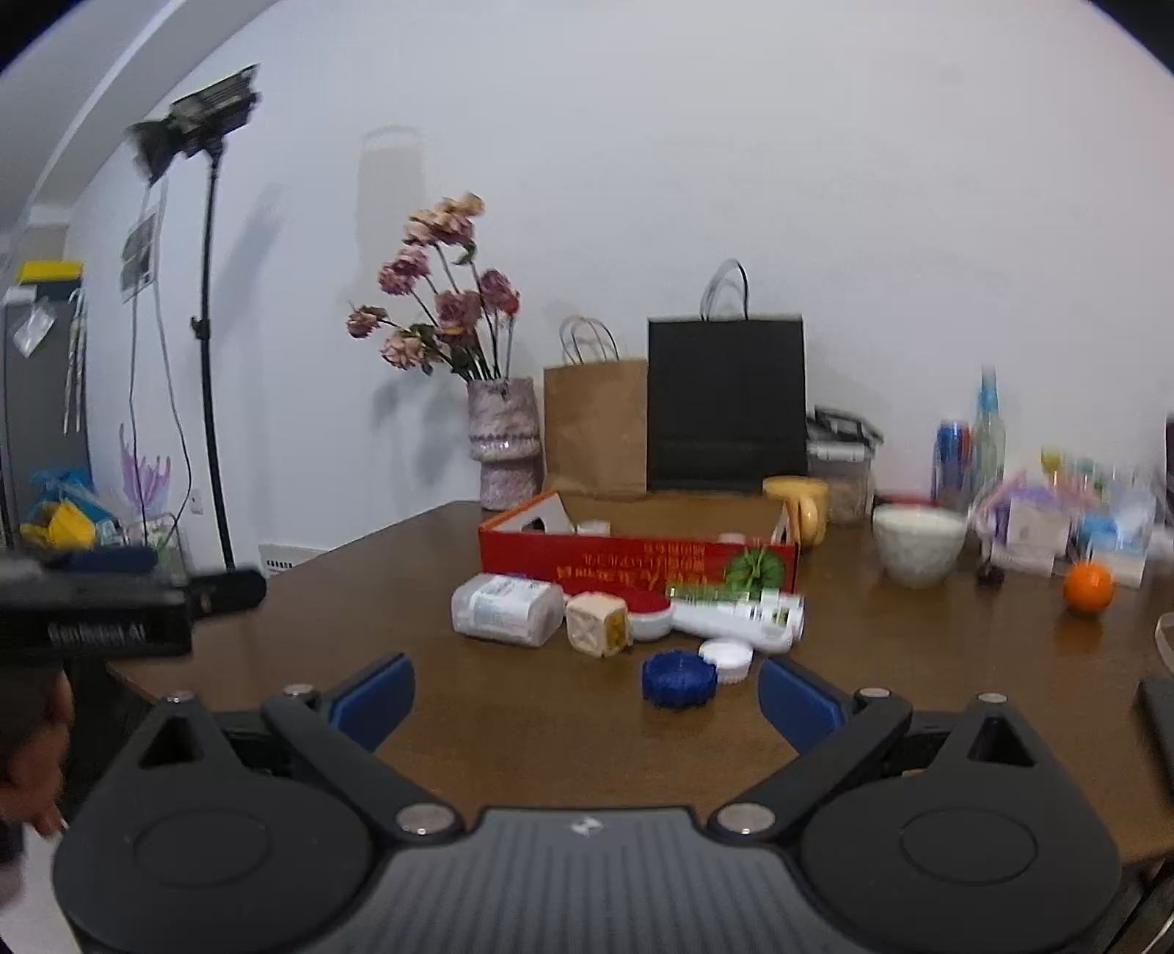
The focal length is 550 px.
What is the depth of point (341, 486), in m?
1.280
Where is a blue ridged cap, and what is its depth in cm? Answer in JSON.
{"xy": [679, 679], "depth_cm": 36.1}
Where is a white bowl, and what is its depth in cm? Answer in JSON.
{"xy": [918, 544], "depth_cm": 51.9}
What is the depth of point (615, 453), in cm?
94.0
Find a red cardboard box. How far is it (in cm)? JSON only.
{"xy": [639, 566], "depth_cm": 53.8}
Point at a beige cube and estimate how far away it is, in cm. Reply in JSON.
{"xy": [599, 624], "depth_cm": 43.4}
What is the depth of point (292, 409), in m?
1.283
